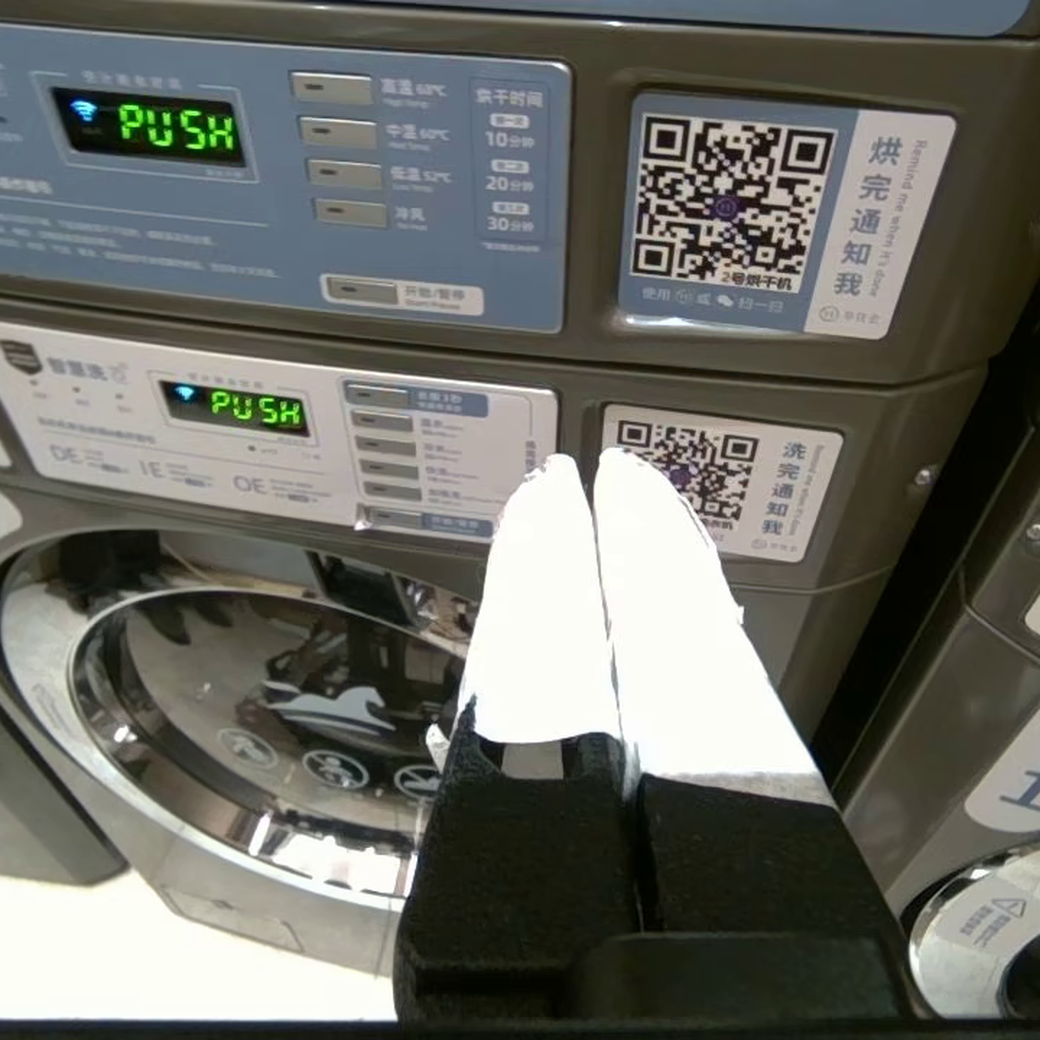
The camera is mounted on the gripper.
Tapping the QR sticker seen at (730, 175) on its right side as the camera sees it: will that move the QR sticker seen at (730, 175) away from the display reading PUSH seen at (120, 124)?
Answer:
No
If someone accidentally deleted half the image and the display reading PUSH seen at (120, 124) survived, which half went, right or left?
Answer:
Right
